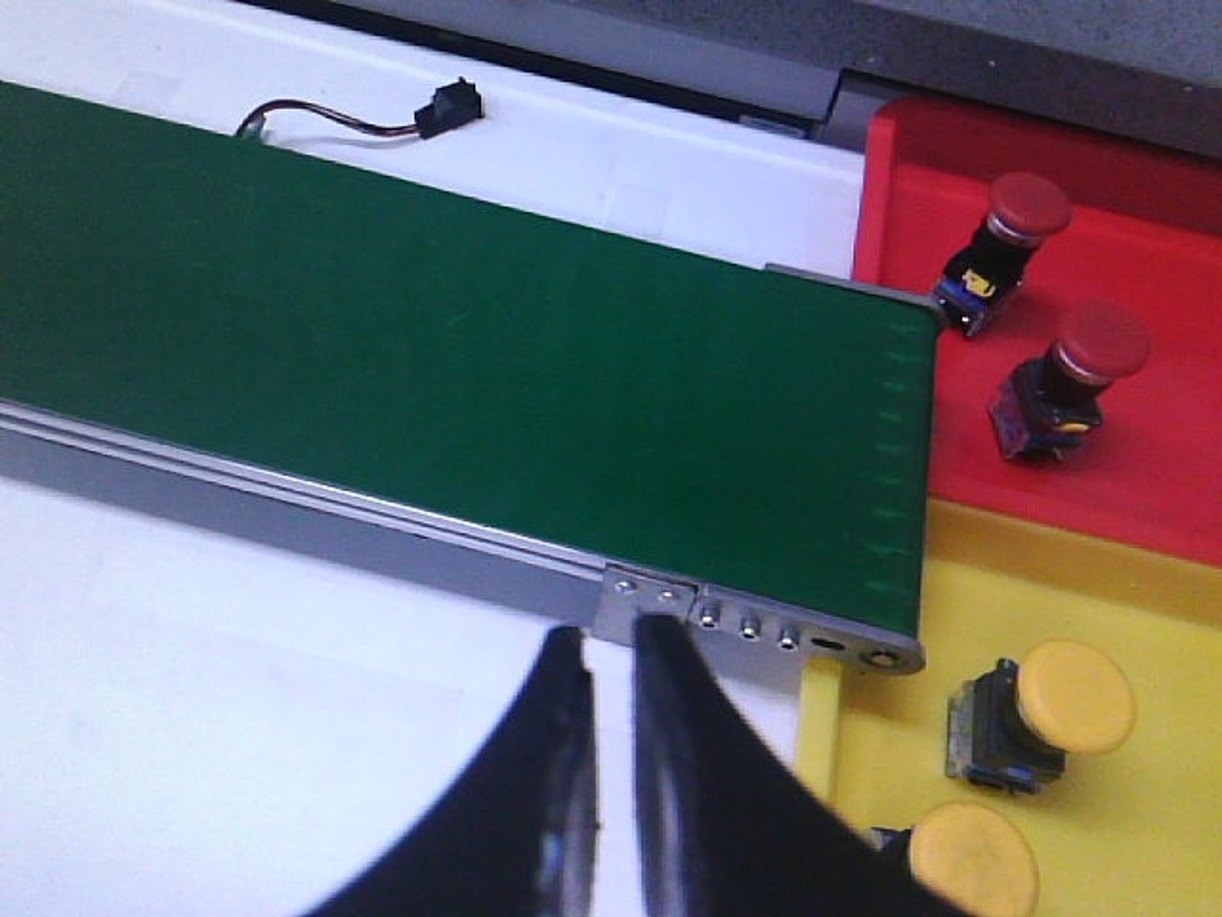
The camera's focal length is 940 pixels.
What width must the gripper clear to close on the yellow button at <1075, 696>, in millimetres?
38

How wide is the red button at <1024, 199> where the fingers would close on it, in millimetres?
36

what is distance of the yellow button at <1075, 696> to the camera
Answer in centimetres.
31.0

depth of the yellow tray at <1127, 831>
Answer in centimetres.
36.3

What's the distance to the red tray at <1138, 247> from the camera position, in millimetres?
533

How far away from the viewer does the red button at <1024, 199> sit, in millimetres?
430

